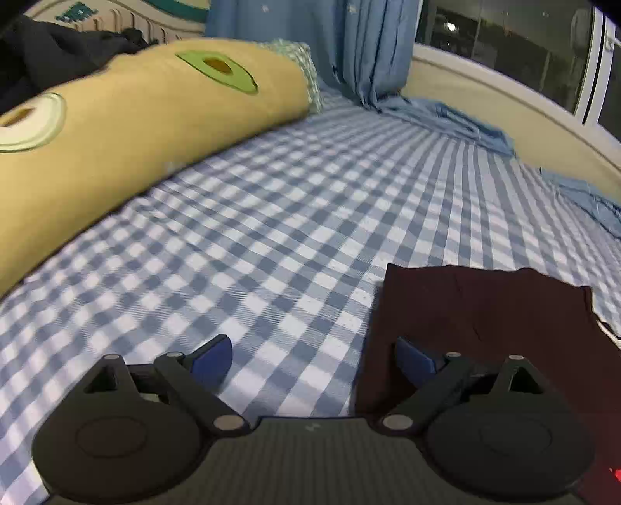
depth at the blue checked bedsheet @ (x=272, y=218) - 27 centimeters
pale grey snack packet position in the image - pale grey snack packet not visible
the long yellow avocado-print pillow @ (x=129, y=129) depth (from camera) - 23 centimeters
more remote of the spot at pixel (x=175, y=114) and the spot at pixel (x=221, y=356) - the spot at pixel (x=175, y=114)
